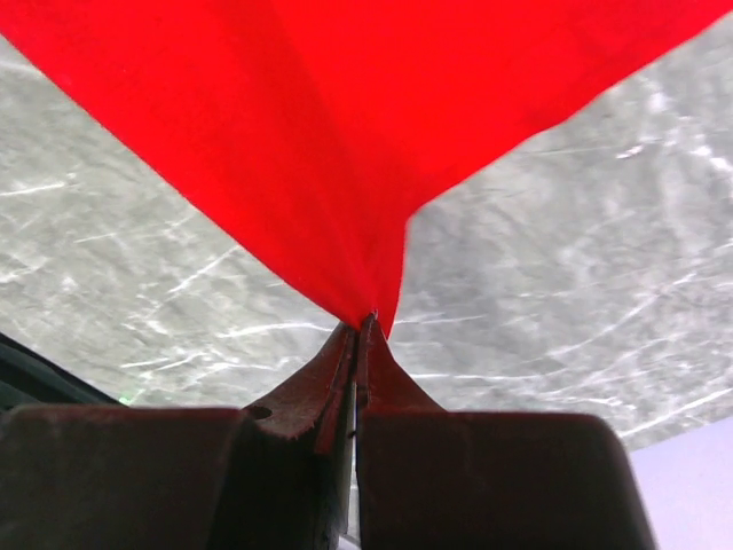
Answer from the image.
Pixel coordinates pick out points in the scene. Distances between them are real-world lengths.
Pixel [156, 270] and pixel [81, 111] are 69 millimeters apart.
Pixel [636, 462] and pixel [269, 435] are 400 millimeters apart.
Pixel [297, 141] and pixel [95, 254] are 99 millimeters apart.
